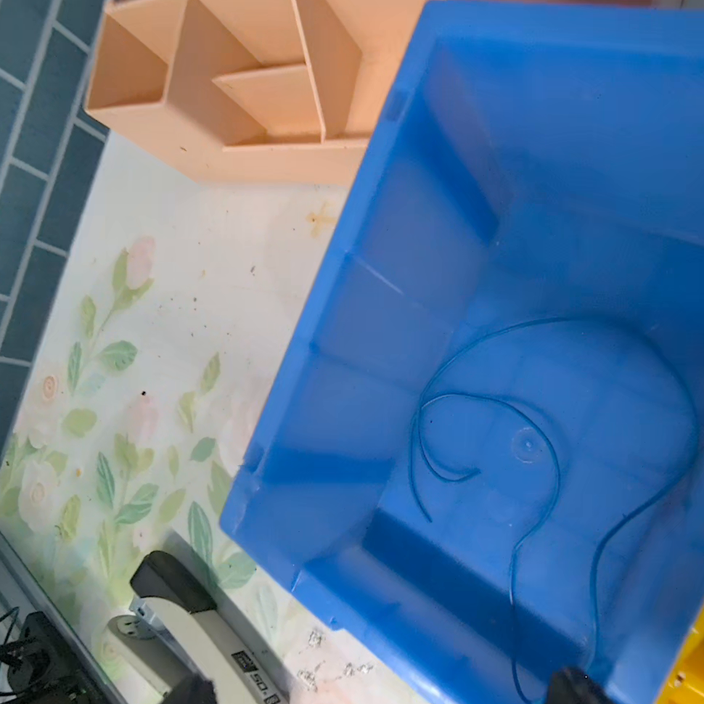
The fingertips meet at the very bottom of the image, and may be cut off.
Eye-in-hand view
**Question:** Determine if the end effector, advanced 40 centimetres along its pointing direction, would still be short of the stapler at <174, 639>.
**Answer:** nope

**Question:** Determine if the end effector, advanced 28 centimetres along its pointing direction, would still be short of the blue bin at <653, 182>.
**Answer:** nope

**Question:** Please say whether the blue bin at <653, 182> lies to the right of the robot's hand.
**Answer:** yep

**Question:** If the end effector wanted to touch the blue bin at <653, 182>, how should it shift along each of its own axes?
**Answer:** 11.0 centimetres right; 7.7 centimetres up; 14.6 centimetres forward

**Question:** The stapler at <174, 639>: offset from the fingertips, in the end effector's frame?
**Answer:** 13.1 centimetres left; 18.5 centimetres down; 16.6 centimetres forward

